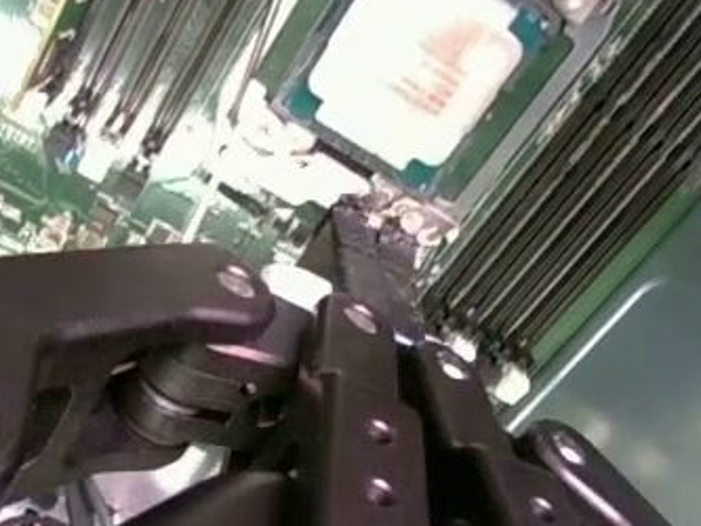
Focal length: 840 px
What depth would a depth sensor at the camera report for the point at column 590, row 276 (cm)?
24.9 centimetres
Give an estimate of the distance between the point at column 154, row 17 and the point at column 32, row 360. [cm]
15.1 centimetres
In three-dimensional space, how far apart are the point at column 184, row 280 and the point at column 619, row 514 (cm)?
6.3 centimetres
